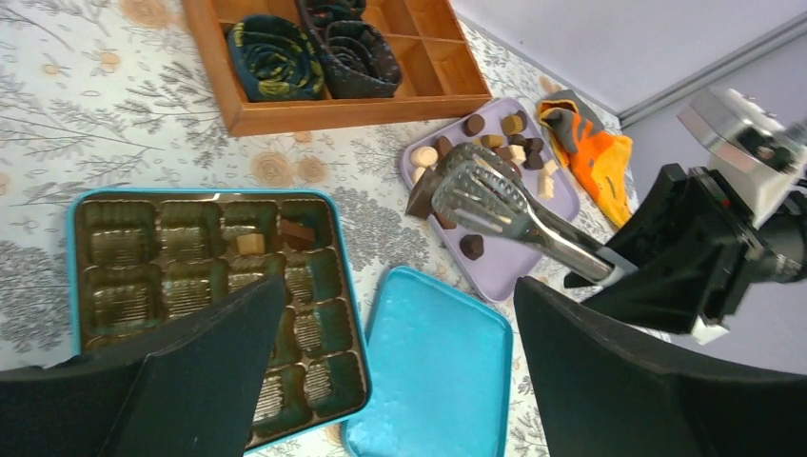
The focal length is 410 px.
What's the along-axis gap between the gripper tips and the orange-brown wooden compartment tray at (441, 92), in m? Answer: 0.374 metres
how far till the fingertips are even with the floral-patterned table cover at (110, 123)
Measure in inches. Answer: 7.5 inches
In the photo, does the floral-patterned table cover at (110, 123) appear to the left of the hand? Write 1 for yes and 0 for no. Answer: 1
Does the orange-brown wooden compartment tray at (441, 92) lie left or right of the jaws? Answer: Right
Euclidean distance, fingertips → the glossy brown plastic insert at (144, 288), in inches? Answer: 9.3 inches
